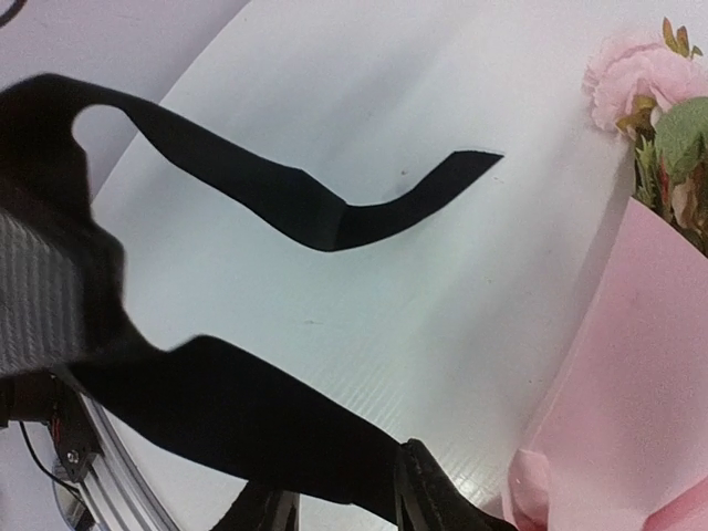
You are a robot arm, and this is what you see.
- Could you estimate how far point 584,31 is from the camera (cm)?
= 22.9
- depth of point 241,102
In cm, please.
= 34.4
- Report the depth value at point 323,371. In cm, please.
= 23.7
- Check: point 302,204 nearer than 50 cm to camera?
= yes
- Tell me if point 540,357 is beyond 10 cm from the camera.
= yes
